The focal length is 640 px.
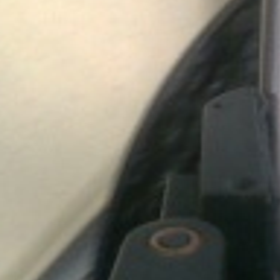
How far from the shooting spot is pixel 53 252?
15.8 cm

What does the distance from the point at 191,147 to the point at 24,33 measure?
2.26 inches

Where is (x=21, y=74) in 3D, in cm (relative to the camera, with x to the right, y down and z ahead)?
(-2.9, -1.7, 16.7)

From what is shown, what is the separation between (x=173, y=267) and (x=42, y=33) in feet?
0.363

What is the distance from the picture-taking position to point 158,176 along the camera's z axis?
140mm

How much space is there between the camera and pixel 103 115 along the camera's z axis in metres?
0.162

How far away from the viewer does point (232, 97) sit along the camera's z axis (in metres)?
0.097

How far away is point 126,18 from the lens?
163 millimetres

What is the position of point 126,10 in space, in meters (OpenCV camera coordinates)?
(-0.003, -0.033, 0.164)

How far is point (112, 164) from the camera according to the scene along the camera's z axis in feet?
0.522

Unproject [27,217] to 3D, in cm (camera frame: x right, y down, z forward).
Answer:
(-2.7, 1.9, 16.2)

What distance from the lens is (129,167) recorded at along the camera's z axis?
0.140 meters

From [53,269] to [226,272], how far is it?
0.099 meters

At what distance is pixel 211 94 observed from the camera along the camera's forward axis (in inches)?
5.48

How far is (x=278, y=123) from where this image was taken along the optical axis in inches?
3.98
